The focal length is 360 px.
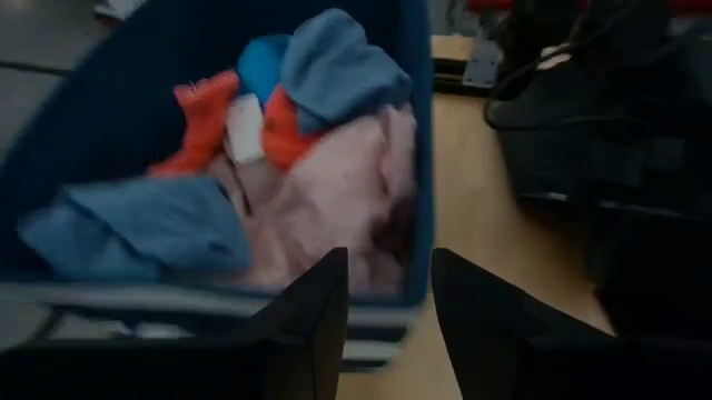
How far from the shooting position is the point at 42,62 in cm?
250.6

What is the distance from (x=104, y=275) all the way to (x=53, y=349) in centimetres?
22.2

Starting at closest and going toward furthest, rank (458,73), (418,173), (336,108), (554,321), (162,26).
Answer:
(554,321)
(418,173)
(336,108)
(162,26)
(458,73)

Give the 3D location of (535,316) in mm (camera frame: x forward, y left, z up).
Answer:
(66, -32, -21)

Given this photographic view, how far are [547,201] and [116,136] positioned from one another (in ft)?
1.492

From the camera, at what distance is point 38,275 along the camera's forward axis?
217 millimetres

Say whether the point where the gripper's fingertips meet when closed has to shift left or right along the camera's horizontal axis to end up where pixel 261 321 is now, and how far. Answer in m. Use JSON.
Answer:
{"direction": "left", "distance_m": 0.027}

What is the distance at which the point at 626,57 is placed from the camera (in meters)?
0.338

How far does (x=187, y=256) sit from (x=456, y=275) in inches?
7.80

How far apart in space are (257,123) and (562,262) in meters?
0.366

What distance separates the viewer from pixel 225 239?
9.81 inches

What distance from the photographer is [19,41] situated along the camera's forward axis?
2738 millimetres

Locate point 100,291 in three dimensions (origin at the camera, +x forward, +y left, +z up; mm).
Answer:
(184, 133, -45)

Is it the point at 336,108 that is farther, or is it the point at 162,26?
the point at 162,26

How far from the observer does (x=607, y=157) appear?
14.14 inches

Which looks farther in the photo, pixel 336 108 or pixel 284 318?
pixel 336 108

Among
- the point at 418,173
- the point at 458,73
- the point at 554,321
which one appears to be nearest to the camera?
the point at 554,321

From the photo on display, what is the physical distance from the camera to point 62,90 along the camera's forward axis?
27.1 cm

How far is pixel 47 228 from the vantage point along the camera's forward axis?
8.51 inches

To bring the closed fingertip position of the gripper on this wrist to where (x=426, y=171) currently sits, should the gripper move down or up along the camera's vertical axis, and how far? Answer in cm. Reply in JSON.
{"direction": "up", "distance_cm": 3.8}

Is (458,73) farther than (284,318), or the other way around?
(458,73)

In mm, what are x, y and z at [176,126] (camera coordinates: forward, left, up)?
(380, 194, 83)

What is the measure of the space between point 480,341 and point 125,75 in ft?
1.233

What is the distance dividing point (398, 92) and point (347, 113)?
0.042m

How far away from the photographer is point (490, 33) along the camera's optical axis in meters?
0.639

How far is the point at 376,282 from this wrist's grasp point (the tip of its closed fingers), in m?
0.126

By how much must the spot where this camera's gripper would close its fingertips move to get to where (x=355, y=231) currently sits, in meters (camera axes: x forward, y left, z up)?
(0.115, 0.012, 0.002)
